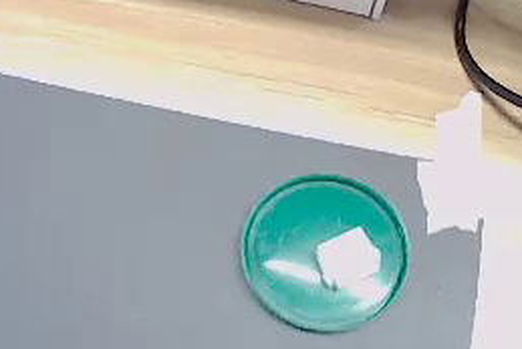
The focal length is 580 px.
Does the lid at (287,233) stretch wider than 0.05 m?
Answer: Yes
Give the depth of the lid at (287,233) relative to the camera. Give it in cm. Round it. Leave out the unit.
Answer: 29
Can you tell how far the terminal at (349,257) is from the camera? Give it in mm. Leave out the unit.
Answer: 289
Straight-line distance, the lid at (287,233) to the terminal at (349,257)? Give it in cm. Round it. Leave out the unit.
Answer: 3
